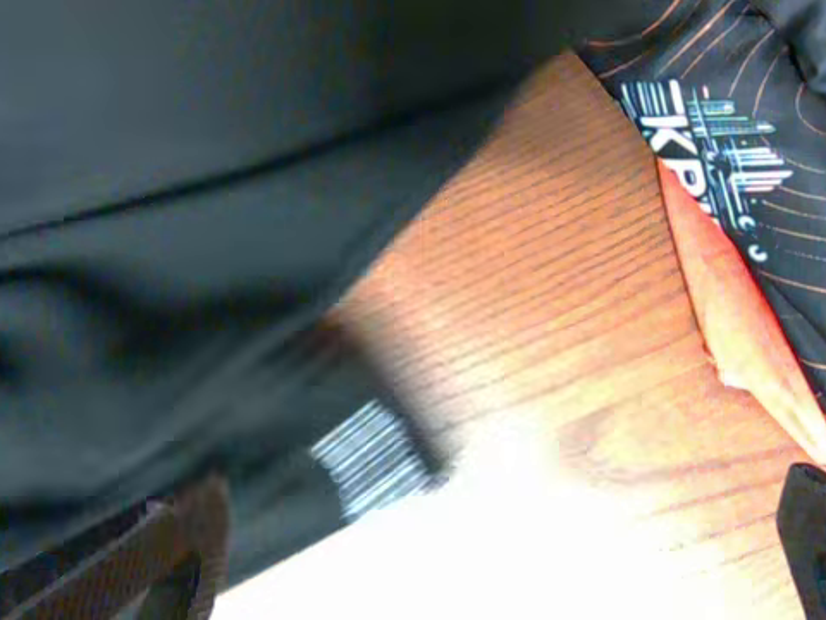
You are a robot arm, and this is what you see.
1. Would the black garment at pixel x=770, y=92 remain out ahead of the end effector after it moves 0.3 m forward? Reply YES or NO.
NO.
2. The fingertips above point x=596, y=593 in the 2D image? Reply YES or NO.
YES.
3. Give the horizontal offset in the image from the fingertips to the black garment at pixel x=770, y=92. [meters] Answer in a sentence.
I'd say 0.099 m to the right.
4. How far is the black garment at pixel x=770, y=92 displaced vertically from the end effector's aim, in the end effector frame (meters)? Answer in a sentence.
Go 0.058 m up.
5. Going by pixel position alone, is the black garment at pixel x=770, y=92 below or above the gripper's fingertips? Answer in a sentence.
In the photo, the black garment at pixel x=770, y=92 is above the gripper's fingertips.
